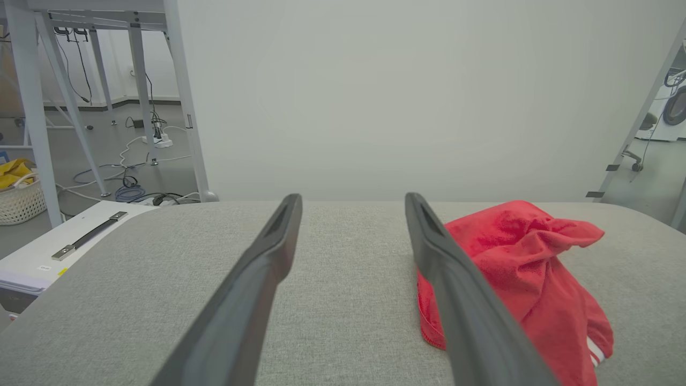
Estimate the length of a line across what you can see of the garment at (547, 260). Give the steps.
Physical size ≈ 16.5 cm
Opposite edges: (505, 203), (612, 347)
Size in the image = √((612 − 505)² + (347 − 203)²) = 179 px
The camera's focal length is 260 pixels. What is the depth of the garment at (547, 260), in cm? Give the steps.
Distance = focal length × physical size / size in the image = 260 × 16.5 / 179 = 24.0 cm
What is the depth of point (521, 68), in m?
0.601
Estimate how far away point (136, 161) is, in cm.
144.0
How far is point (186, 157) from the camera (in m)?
1.535
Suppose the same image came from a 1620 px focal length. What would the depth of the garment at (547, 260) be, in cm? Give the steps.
Distance = focal length × physical size / size in the image = 1620 × 16.5 / 179 = 149.3 cm
